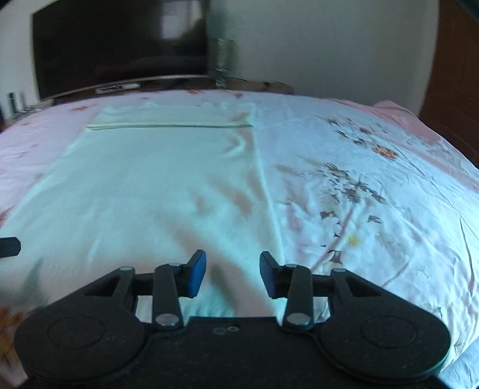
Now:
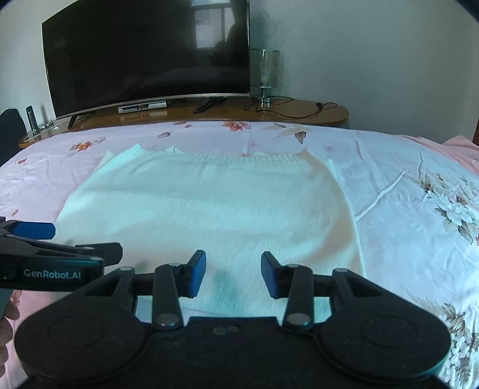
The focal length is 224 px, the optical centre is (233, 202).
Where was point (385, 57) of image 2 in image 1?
[330, 44]
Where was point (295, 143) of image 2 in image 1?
[234, 99]
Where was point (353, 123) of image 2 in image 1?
hidden
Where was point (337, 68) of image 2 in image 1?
[285, 54]
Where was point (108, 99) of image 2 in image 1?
[87, 82]
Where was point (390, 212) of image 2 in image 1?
[292, 128]
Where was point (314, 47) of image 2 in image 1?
[266, 36]
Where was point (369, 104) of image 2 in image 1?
[314, 83]
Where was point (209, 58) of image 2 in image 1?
[173, 47]
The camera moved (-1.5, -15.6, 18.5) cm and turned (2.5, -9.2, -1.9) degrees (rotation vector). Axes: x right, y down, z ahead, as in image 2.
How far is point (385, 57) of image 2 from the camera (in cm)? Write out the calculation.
In image 1: (330, 44)
Lens distortion: too large to triangulate
Depth ~ 83.7 cm
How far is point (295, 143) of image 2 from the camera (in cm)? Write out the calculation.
In image 1: (234, 99)
Lens distortion: too large to triangulate
Depth ~ 43.5 cm
